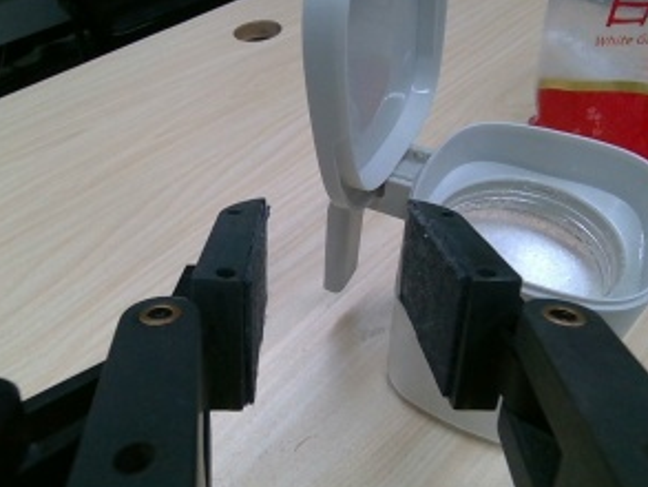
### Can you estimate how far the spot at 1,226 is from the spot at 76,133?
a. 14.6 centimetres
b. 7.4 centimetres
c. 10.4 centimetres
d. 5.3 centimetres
c. 10.4 centimetres

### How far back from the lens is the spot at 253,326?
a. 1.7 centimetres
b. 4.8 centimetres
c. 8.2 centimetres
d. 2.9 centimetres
c. 8.2 centimetres

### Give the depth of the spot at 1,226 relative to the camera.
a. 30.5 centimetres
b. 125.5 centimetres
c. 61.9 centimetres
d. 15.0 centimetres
a. 30.5 centimetres

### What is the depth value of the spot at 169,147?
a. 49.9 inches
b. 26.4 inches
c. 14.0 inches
c. 14.0 inches

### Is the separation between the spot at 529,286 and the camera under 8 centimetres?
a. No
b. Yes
a. No

